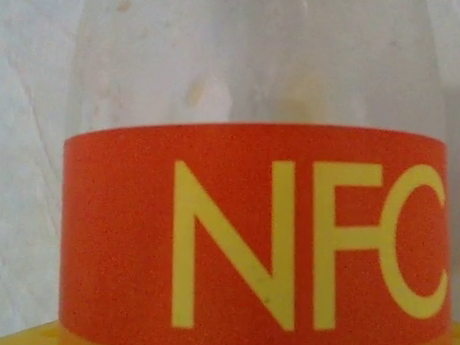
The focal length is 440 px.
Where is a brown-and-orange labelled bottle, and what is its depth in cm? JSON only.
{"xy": [255, 270], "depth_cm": 5.2}
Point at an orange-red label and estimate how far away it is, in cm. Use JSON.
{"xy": [251, 244], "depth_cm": 5.2}
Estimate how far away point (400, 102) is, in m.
0.065
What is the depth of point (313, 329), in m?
0.052
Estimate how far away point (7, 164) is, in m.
0.132
